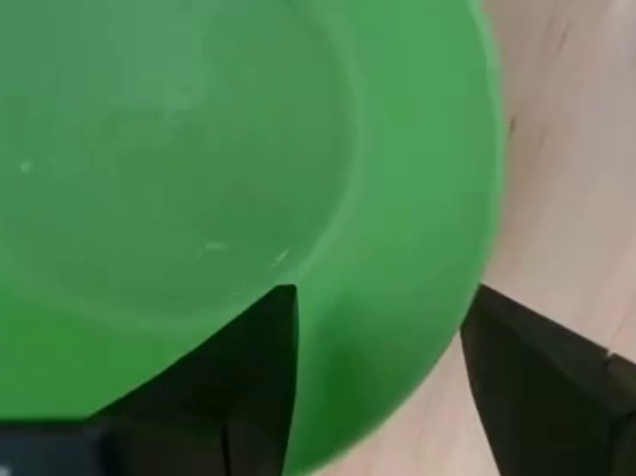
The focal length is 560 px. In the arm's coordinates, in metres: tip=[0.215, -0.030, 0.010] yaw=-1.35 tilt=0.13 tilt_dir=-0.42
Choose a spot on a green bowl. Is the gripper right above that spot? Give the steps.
Green bowl: at (141, 107)
Going straight down, the gripper lands at: (385, 314)
Error right in the picture: about -0.049 m
Error up in the picture: about 0.040 m
Picture right, in the arm's axes = (cos(yaw), sin(yaw)) = (cos(-1.35), sin(-1.35)) = (0.219, -0.976)
Picture up, in the arm's axes = (-sin(yaw), cos(yaw)) = (0.976, 0.219)
Move = error right * picture right + error up * picture up = -0.049 * (0.219, -0.976) + 0.040 * (0.976, 0.219) = (0.028, 0.057) m
Goal = tip + move = (0.215, -0.030) + (0.028, 0.057) = (0.243, 0.027) m
Distance to move = sqrt(0.028^2 + 0.057^2) = 0.064 m
Lined up (within 0.02 m)? 0.064 >= 0.02, so no
